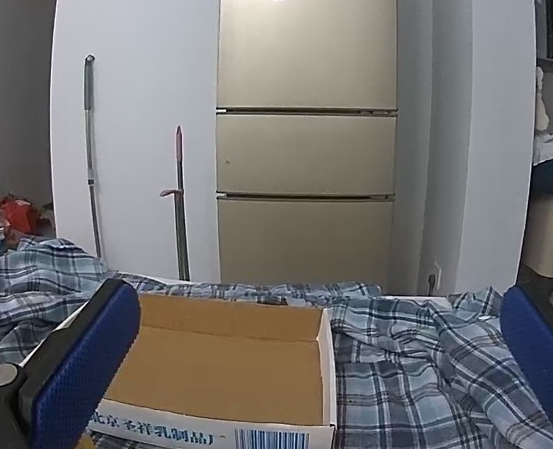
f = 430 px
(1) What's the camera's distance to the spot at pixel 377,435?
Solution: about 29.7 cm
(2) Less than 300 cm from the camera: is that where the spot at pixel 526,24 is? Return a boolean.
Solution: true
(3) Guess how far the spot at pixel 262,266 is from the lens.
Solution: about 130.2 cm
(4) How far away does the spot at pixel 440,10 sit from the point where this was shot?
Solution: about 143.0 cm
